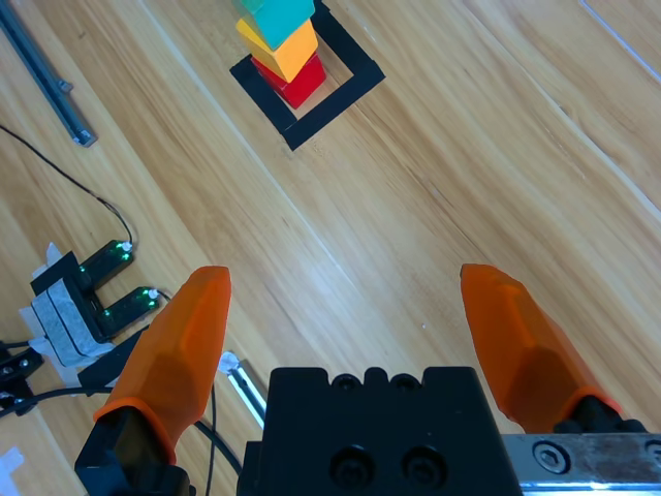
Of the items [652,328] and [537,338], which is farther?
[652,328]

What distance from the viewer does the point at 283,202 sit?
355mm

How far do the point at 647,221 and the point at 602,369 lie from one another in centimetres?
11.7

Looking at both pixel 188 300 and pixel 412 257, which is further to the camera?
pixel 412 257

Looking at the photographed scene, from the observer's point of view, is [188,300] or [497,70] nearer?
[188,300]

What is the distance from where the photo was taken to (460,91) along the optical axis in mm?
334

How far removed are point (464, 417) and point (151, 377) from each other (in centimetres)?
6.6

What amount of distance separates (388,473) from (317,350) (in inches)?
11.07

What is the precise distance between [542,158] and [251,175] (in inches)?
9.57

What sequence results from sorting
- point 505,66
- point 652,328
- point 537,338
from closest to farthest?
point 537,338 < point 652,328 < point 505,66

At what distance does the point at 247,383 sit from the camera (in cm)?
34.3

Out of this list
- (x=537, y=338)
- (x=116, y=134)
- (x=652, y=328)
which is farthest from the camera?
(x=116, y=134)

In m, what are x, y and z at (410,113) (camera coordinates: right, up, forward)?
(0.068, 0.121, 0.340)

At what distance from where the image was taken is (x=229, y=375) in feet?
1.12

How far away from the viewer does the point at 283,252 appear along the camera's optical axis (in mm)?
352

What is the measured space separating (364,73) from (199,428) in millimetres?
339

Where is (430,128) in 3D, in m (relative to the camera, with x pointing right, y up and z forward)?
(0.083, 0.107, 0.337)

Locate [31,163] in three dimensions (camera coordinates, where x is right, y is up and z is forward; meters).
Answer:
(-0.302, 0.094, 0.404)

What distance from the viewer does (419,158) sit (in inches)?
13.25

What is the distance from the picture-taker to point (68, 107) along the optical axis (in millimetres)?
384

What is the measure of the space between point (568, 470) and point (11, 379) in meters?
0.46

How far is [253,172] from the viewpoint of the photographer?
1.188 ft

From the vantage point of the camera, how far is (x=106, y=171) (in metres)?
0.39
